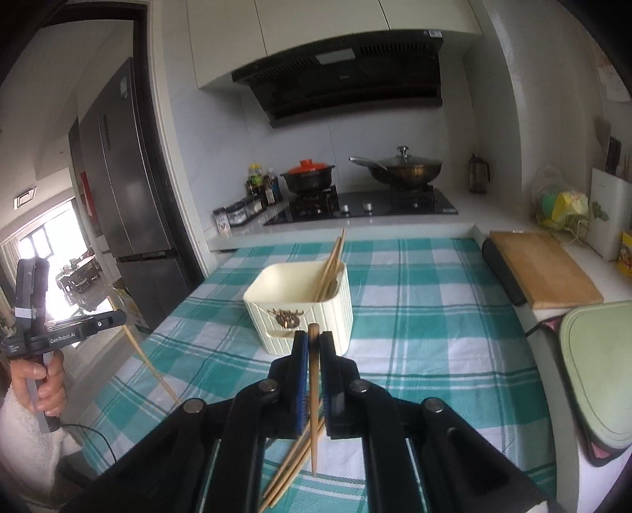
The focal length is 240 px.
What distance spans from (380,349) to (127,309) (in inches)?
88.70

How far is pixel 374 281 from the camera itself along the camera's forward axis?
57.5cm

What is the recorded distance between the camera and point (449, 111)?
34.25 inches

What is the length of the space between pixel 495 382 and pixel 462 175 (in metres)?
1.122

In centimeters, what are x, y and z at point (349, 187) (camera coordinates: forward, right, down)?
(125.7, 20.4, -46.8)

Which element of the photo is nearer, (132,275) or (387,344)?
(387,344)

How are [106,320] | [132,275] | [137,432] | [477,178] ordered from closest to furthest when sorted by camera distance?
[106,320] → [137,432] → [477,178] → [132,275]

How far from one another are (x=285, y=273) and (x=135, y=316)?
1976mm

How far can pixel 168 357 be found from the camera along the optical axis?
1.514 ft

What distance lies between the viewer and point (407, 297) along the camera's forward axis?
0.495 meters

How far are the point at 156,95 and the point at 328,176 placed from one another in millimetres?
839

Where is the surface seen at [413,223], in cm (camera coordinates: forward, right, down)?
(70.3, 31.8, -15.4)

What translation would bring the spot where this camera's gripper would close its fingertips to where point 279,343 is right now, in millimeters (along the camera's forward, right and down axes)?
(280, -59, 88)

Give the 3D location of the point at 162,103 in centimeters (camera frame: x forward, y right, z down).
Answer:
(64.0, -59.0, -66.9)

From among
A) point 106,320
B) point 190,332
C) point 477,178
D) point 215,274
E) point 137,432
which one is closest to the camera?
point 106,320

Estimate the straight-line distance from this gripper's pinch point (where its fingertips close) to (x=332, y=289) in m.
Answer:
0.297

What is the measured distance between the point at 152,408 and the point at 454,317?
610 millimetres

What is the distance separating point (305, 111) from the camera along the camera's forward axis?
102.1cm

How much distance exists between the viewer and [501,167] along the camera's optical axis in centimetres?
69.3

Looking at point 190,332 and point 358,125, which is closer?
point 190,332

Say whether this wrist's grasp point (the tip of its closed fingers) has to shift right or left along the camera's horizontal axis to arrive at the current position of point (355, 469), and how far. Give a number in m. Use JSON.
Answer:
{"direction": "right", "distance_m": 0.052}

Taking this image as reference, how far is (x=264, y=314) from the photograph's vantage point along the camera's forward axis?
37.6 cm

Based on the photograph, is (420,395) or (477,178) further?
(477,178)

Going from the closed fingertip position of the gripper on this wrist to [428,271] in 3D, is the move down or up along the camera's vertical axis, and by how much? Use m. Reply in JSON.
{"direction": "up", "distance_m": 0.040}

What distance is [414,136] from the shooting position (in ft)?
3.302

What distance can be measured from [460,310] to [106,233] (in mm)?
1917

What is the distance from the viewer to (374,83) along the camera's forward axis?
0.818 meters
